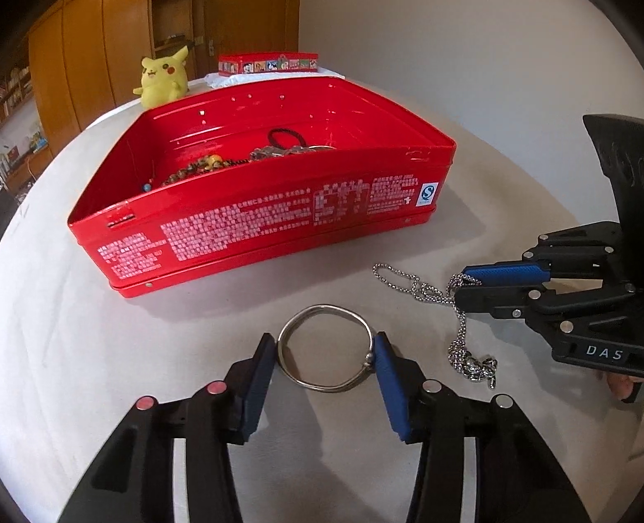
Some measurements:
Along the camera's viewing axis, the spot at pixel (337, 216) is 14.9 cm out.
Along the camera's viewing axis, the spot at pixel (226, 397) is 7.1 cm out.
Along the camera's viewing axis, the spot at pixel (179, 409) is 6.7 cm out.
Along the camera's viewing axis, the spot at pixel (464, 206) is 21.0 cm out.
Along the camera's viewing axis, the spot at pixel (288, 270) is 15.1 cm out.
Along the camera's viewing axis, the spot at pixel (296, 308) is 13.5 cm out.
